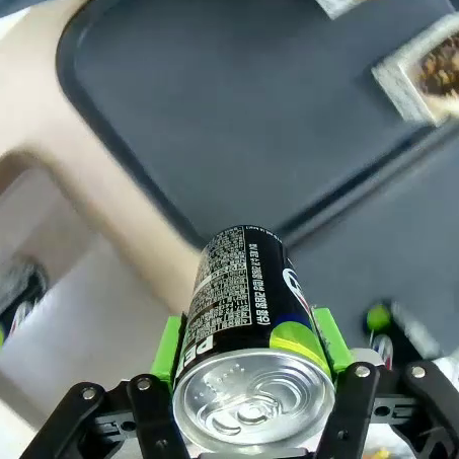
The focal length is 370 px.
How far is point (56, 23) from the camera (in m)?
0.254
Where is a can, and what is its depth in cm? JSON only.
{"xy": [254, 390], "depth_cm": 9.8}
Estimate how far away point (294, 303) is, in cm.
12.5
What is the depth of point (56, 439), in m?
0.077
